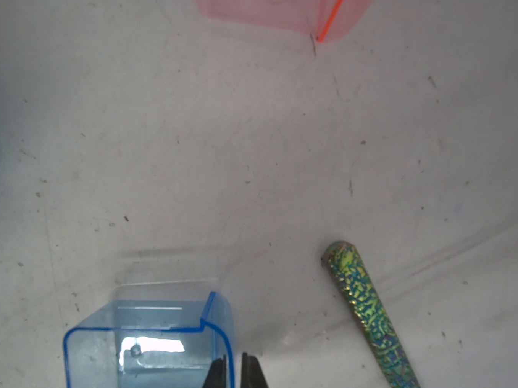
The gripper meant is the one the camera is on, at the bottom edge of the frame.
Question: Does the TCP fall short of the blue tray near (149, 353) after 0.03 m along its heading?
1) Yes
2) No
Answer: 2)

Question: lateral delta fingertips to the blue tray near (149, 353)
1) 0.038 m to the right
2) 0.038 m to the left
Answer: 2)

